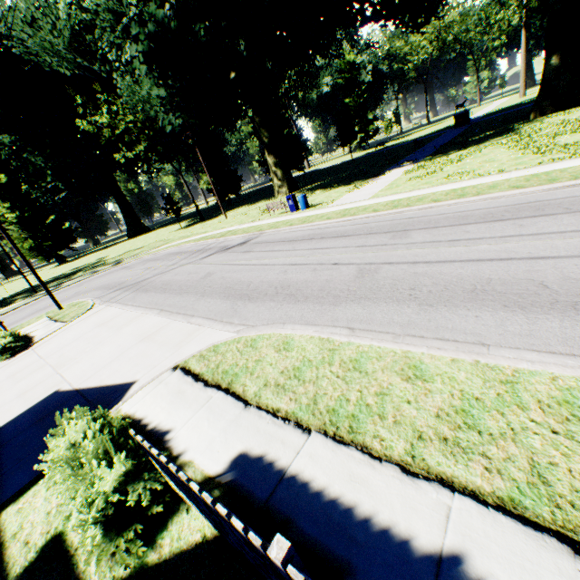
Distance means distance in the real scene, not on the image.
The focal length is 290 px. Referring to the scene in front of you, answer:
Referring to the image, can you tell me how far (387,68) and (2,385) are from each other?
9302 cm

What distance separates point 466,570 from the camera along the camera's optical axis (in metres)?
2.39

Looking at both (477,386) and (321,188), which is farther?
(321,188)

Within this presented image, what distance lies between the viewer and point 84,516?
12.8ft

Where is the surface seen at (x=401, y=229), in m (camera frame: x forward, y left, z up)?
(10.62, -4.07, 2.21)

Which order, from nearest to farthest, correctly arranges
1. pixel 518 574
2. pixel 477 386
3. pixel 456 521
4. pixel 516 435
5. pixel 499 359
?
pixel 518 574
pixel 456 521
pixel 516 435
pixel 477 386
pixel 499 359

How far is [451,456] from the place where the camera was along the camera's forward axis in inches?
126

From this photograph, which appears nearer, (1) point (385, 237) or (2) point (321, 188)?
(1) point (385, 237)

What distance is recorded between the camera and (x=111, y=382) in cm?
734

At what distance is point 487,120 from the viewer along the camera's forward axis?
37.2 metres

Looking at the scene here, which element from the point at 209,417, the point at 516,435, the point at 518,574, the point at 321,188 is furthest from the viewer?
the point at 321,188

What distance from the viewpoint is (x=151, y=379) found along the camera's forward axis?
22.0 ft

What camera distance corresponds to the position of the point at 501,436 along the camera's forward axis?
3.21 meters

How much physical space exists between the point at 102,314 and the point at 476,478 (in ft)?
48.3

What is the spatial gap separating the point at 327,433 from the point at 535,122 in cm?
3036

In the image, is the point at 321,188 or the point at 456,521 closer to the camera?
the point at 456,521

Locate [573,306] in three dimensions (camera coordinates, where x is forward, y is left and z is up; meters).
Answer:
(4.68, -4.57, -0.27)

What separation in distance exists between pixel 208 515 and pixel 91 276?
94.6ft

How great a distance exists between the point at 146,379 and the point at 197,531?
13.7 feet

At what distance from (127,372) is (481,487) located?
7681 mm

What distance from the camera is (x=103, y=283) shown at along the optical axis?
20922mm

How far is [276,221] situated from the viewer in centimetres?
2000

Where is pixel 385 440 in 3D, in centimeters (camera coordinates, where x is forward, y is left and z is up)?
(359, -118, -187)
